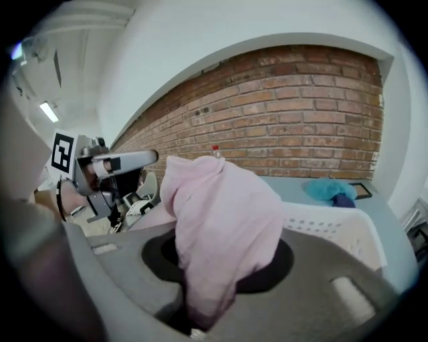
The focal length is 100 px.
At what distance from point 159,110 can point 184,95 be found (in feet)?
1.097

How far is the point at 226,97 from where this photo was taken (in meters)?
0.498

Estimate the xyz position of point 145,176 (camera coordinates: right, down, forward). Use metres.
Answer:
(-1.208, 0.145, 1.526)

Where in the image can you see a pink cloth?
[225,220]

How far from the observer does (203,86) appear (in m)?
0.520

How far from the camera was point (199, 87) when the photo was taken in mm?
536

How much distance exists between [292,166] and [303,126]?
0.225 metres

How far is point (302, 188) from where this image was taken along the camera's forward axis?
0.416 metres

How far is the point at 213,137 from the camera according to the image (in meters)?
0.653

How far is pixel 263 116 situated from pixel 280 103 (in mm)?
109

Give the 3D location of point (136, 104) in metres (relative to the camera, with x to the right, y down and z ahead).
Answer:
(-0.723, -0.587, 0.690)

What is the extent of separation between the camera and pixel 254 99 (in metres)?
0.440

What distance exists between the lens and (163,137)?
0.902 m

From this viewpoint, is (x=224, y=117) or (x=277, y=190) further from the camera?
(x=224, y=117)

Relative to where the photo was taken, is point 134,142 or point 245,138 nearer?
point 245,138

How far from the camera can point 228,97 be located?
1.620 ft

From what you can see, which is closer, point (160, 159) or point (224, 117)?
point (224, 117)

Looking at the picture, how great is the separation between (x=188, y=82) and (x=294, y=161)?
32.42 inches
